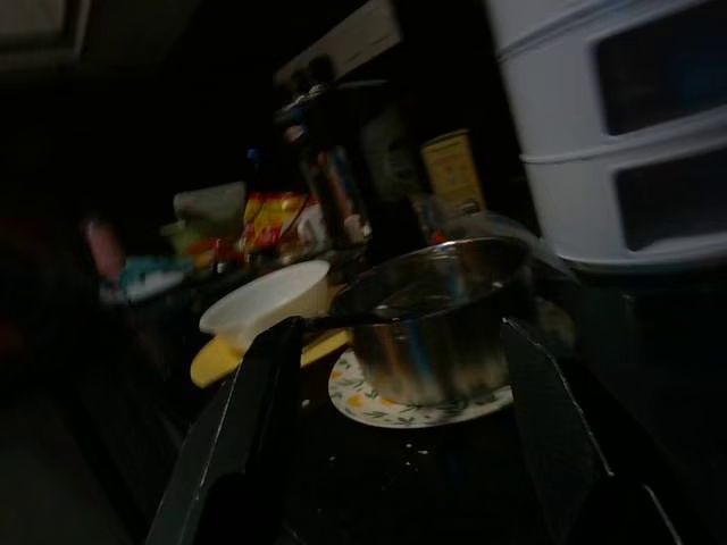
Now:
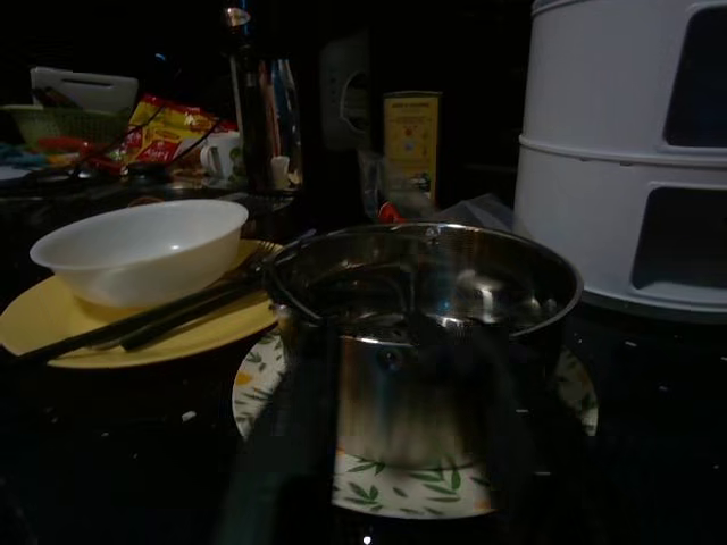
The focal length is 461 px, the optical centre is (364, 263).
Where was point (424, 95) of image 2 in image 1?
[453, 136]
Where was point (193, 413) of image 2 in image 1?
[308, 401]
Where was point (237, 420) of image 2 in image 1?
[331, 397]
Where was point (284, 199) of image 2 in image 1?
[361, 248]
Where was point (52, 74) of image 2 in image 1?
[187, 196]
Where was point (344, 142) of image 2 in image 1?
[397, 192]
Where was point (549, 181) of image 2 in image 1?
[543, 184]
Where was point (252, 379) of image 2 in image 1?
[342, 374]
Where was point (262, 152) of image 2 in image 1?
[337, 218]
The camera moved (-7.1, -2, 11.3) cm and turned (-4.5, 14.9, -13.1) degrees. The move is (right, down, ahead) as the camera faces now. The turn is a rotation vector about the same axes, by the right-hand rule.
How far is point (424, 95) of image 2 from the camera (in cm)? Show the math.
Same point in image 1: (453, 136)
Lens distortion: small
Without the rotation = (453, 136) rotated by (4.5, -14.9, 13.1) degrees = (364, 110)
Parallax in x = 364 - 424 = -60 px
Pixels from centre = 364 - 364 = 0 px
Depth = (focal length * move right - pixels from centre * move ahead) / parallax = (461 * (-7.1) - 0 * 11.3) / (-60) = (-3273.1 - 0) / (-60) = -3273.1 / (-60) = 54.6 cm
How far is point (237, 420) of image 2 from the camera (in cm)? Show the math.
Same point in image 1: (331, 397)
Lens distortion: small
Without the rotation = (331, 397) rotated by (4.5, -14.9, 13.1) degrees = (181, 340)
Parallax in y = 340 - 420 = -80 px
Pixels from centre = 340 - 263 = 77 px
Depth = (focal length * move down - pixels from centre * move ahead) / parallax = (461 * (-2) - 77 * 11.3) / (-80) = (-922 - 870.1) / (-80) = -1792.1 / (-80) = 22.4 cm
